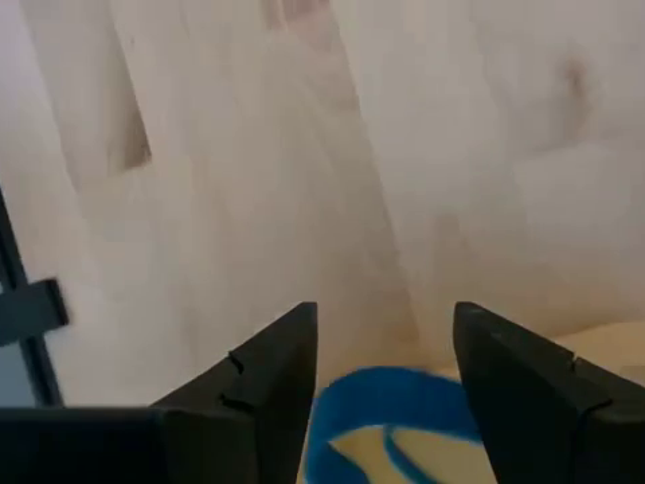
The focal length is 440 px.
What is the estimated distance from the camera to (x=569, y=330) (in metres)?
0.145

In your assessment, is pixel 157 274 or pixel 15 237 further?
pixel 15 237

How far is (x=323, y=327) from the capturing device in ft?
0.575

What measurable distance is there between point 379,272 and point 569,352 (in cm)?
9.4

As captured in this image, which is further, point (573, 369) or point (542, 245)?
point (542, 245)

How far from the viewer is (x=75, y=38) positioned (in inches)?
7.78

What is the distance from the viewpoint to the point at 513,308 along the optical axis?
15.1 cm

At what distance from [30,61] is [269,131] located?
127mm

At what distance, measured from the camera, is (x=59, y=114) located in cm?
20.5

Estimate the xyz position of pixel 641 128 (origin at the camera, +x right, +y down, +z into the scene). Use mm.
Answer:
(101, -36, 133)

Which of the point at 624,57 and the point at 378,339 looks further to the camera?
the point at 378,339

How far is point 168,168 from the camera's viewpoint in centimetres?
19.0

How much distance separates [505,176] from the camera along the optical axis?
14.7 cm

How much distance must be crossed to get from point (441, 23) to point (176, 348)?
0.563ft

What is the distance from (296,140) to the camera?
0.559 feet

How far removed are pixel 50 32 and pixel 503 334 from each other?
0.748ft

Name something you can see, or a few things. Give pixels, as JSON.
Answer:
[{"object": "blue rubber band", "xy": [380, 405]}]

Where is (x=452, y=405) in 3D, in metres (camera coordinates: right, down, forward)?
(0.047, 0.059, 0.155)
